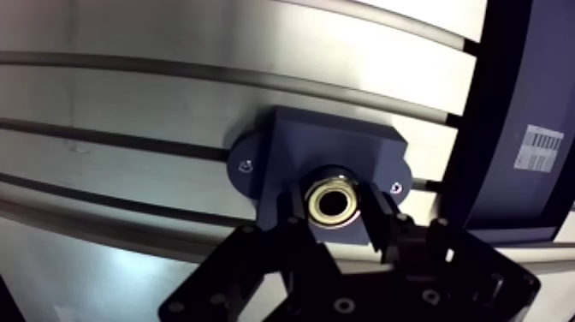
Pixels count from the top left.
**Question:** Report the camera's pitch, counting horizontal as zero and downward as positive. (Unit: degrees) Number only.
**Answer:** 63

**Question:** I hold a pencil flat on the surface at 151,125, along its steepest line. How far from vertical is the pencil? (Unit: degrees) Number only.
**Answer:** 90

